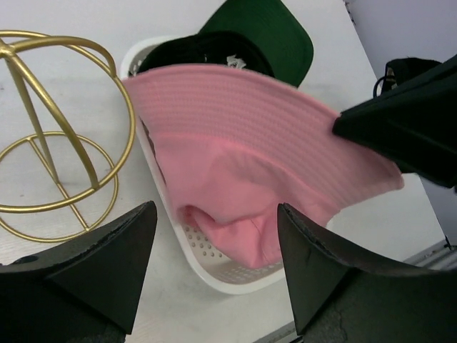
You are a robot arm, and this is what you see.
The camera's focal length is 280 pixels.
If I nudge the green hat near (265, 21) horizontally to increase its separation from the gripper, does it move left or right? -> right
To come at the green hat near (265, 21) from its side facing away from the gripper, should you approach it from its right or left, in the camera's view? -> right
